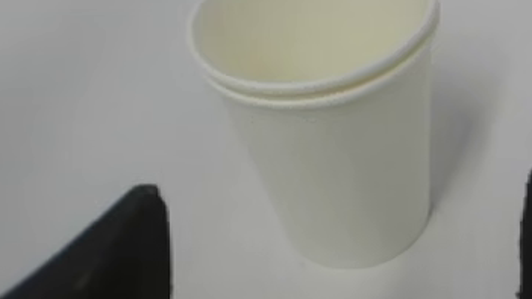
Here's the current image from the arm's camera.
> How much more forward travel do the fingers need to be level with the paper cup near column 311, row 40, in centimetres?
Approx. 13.4 cm.
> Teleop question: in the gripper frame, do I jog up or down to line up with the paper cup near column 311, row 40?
Down.
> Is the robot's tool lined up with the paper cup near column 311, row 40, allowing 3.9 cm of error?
Yes.
